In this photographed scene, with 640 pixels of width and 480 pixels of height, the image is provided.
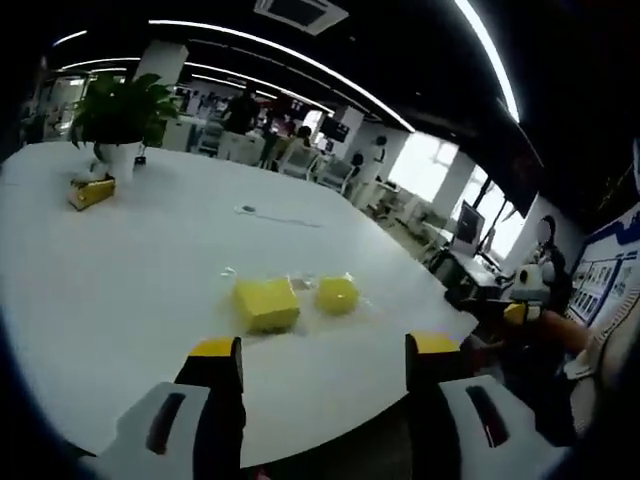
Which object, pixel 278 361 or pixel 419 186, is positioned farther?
pixel 419 186

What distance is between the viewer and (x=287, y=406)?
19.6 centimetres

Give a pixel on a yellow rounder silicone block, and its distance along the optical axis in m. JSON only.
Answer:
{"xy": [338, 293], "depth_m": 0.386}

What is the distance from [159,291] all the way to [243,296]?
0.139 meters

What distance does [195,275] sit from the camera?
0.308m

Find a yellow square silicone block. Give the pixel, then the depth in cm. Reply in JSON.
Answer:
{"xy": [266, 302], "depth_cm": 28.5}

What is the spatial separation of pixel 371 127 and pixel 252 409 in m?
7.184

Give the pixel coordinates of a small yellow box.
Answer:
(90, 189)

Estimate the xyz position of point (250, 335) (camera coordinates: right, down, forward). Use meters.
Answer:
(-0.105, 0.135, 0.268)

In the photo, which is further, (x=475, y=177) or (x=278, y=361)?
(x=475, y=177)

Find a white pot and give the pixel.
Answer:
[121,163]

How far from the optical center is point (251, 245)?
461 mm

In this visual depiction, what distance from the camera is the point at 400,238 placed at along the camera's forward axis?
4.158m

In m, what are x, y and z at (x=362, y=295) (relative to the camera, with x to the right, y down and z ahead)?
(0.089, 0.127, 0.477)

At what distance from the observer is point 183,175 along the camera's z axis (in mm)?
625

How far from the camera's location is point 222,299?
0.298m

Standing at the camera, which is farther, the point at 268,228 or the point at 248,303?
the point at 268,228

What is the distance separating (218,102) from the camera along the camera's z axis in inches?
178.51

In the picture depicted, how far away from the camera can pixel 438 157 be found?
4625mm

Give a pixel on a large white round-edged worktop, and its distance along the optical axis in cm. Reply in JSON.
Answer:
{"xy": [150, 270], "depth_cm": 26.0}

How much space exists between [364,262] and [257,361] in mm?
460

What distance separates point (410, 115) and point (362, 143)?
2101 millimetres
